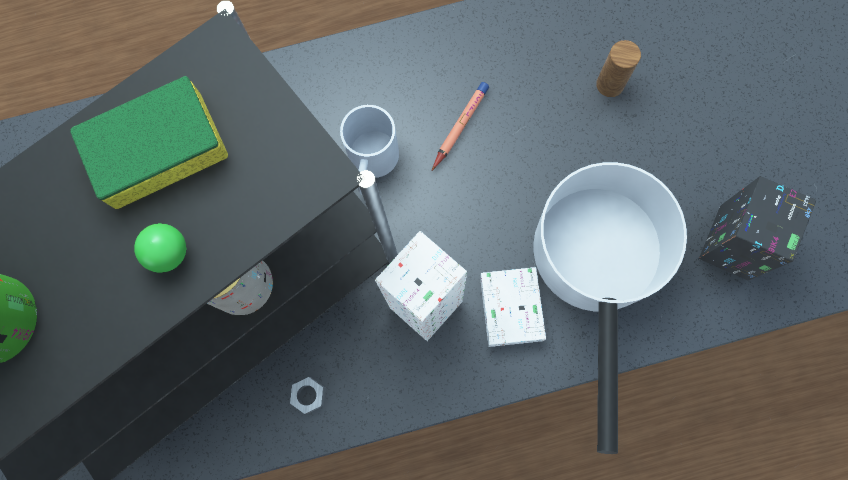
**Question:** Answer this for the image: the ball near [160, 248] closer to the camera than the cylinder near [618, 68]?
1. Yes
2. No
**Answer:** 1

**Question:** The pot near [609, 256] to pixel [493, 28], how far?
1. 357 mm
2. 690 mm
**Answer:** 1

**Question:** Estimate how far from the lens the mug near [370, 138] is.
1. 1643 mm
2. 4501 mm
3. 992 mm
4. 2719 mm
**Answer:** 3

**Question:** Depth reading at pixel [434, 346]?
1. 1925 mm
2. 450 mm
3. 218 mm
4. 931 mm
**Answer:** 4

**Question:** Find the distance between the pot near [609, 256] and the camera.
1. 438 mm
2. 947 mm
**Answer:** 2

